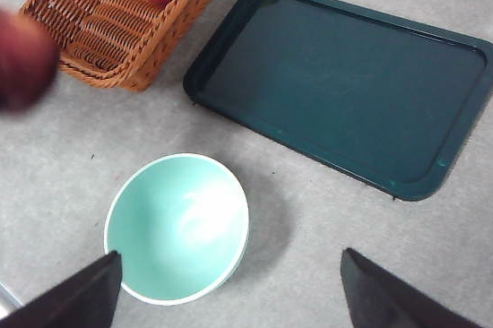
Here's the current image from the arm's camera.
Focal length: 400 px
**Say right or left: which way should the dark green tray @ (x=376, y=94) move to be centred horizontally in this photo?
Options: left | right**
left

**Where the dark green tray @ (x=376, y=94) currently is, that's where the pale green bowl @ (x=177, y=225) should go; what's the move in the camera's left/right, up/down and forward/back directions?
Options: left 18 centimeters, up 12 centimeters and back 1 centimeter | right 18 centimeters, down 12 centimeters and back 1 centimeter | left 18 centimeters, down 12 centimeters and back 1 centimeter | right 18 centimeters, up 12 centimeters and back 1 centimeter**
right 18 centimeters, up 12 centimeters and back 1 centimeter

